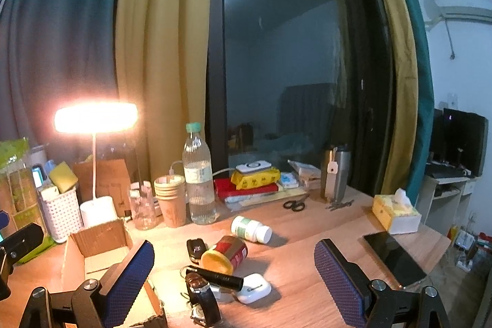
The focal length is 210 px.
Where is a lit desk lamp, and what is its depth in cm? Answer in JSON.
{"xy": [97, 118], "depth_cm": 29.6}
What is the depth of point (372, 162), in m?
1.008
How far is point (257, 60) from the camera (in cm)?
71.3
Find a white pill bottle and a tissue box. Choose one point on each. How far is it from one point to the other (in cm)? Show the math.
White pill bottle: at (250, 229), depth ≈ 40.0 cm
Tissue box: at (396, 215), depth ≈ 34.9 cm
Offset in the image plane ≈ 31.8 cm
Depth offset = 40.0 − 34.9 = 5.1 cm
Distance = √(offset in the image plane² + depth offset²) = √(31.8² + 5.1²) = 32.2 cm
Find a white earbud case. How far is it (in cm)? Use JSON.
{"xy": [253, 288], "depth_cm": 27.2}
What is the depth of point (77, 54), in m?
0.405
